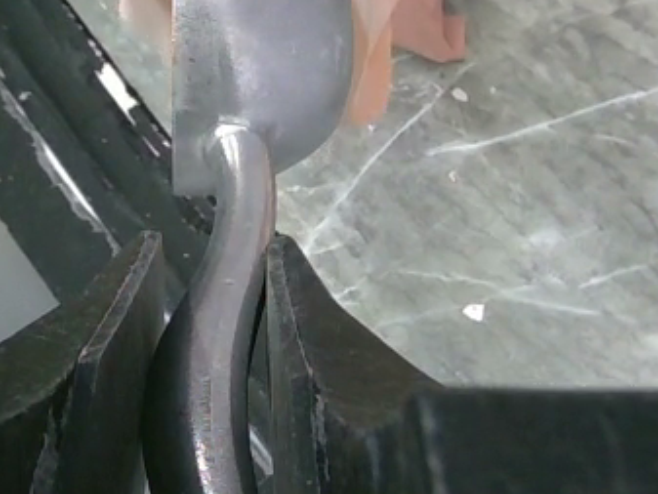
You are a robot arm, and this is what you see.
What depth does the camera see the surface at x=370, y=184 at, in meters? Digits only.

0.394

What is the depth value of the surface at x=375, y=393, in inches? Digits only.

3.1

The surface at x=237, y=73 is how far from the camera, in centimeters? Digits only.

15.2

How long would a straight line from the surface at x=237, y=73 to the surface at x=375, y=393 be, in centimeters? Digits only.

9.2

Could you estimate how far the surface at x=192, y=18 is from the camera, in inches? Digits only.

5.7

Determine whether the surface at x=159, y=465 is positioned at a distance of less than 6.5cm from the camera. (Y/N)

N.

